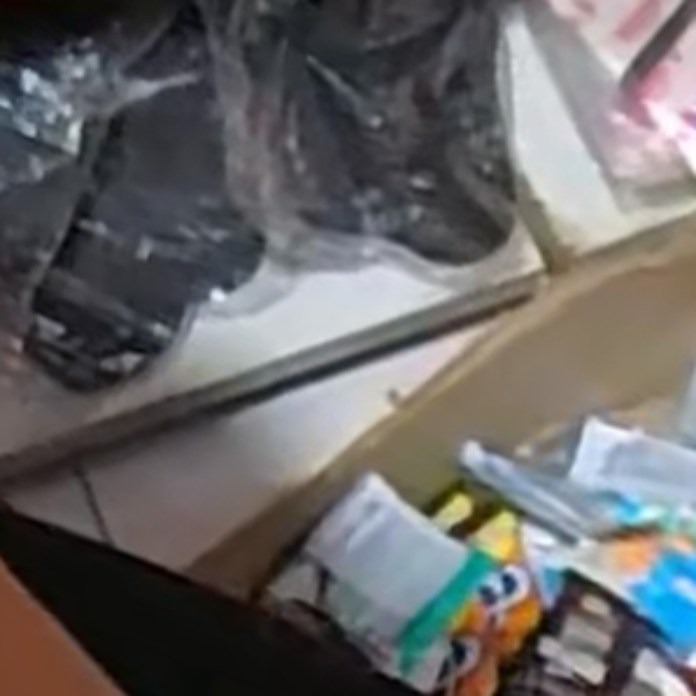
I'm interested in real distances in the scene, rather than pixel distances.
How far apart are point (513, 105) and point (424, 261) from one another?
0.108 m

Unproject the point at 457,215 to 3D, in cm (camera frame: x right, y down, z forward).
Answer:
(5.9, -7.1, 98.2)

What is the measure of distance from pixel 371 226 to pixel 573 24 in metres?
0.164

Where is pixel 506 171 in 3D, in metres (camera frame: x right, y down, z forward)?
(0.087, -0.097, 1.002)

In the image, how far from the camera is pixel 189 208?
3.057 ft

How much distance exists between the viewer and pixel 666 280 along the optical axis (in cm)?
94.2

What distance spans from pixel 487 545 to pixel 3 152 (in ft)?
1.025

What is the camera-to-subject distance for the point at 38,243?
35.04 inches

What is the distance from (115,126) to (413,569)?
0.864 feet

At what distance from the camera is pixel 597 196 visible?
1.018 m

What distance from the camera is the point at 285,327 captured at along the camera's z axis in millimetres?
980

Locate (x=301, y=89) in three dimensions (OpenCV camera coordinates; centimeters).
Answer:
(-2.4, -13.4, 94.0)

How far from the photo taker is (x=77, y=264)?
0.925m

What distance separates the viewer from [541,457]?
1047 millimetres

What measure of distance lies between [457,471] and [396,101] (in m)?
0.196

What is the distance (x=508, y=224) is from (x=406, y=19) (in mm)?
124

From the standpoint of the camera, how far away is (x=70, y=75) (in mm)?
901

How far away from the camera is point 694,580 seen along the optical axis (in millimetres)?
997
